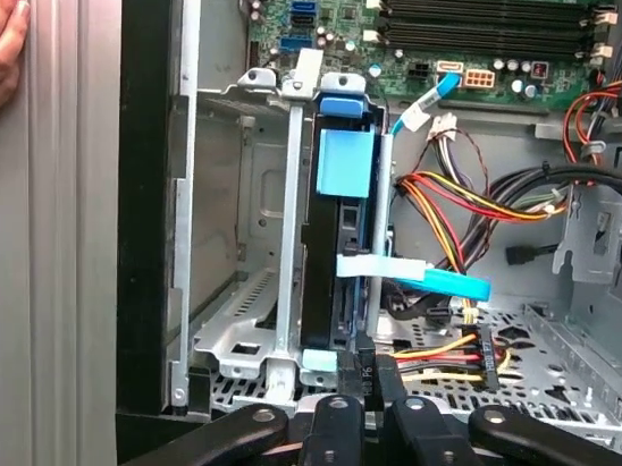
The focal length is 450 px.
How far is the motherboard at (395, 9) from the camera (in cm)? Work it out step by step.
Physical span ~ 23.8 cm
Edge pixels: (249, 1), (614, 21)
Apparent span = sqrt((614 - 249)**2 + (21 - 1)**2) = 366 px
Distance from the camera = focal length * physical span / apparent span = 450 * 23.8 / 366 = 29.3 cm
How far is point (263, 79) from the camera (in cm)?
17.8
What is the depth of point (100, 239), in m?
0.360
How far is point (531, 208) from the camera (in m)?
0.309
